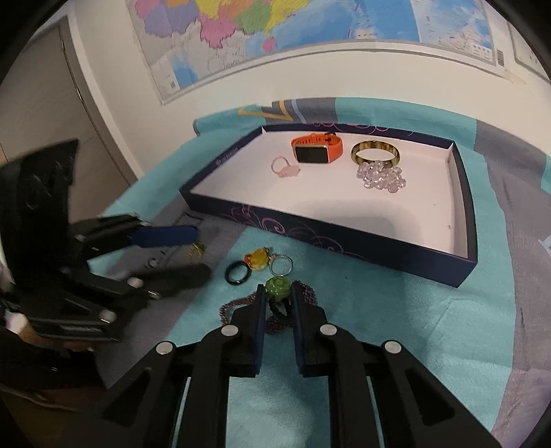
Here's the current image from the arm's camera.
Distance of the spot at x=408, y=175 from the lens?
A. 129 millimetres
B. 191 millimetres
B
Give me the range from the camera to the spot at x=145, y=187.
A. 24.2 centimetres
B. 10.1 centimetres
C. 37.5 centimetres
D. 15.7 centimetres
C
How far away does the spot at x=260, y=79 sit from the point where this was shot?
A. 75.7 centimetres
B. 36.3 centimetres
B
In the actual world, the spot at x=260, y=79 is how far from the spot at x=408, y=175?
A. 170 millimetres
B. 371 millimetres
B
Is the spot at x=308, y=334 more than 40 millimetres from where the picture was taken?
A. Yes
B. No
A
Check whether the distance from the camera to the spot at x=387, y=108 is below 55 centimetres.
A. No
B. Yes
B
